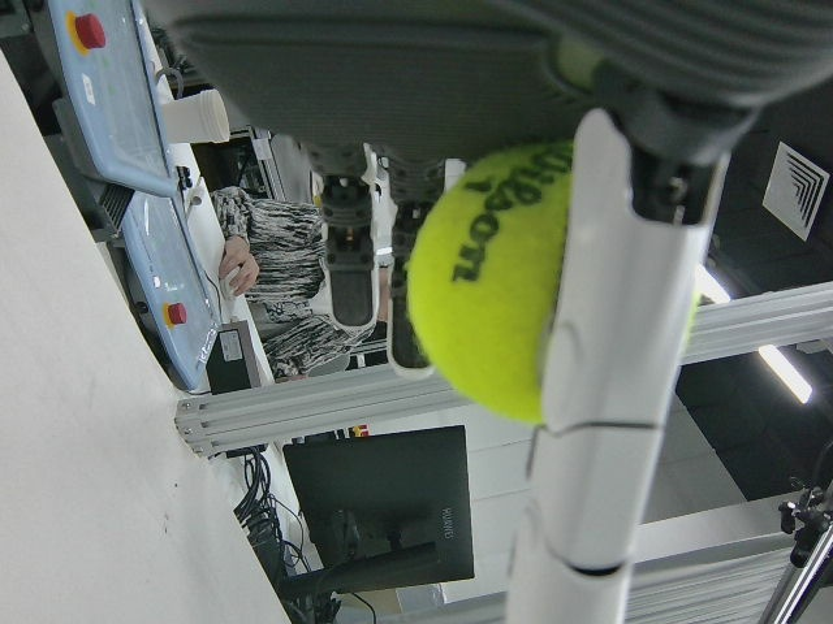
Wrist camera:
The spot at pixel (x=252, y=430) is 7.6 centimeters above the table.
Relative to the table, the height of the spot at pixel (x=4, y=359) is 0.0 centimeters.
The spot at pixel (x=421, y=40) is 26.5 centimeters above the table.
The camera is 25.6 centimeters above the table.
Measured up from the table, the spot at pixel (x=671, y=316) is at 29.6 centimeters.
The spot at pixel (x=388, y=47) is 26.0 centimeters above the table.
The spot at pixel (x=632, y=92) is 29.1 centimeters above the table.
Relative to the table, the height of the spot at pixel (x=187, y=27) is 23.2 centimeters.
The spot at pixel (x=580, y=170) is 28.6 centimeters above the table.
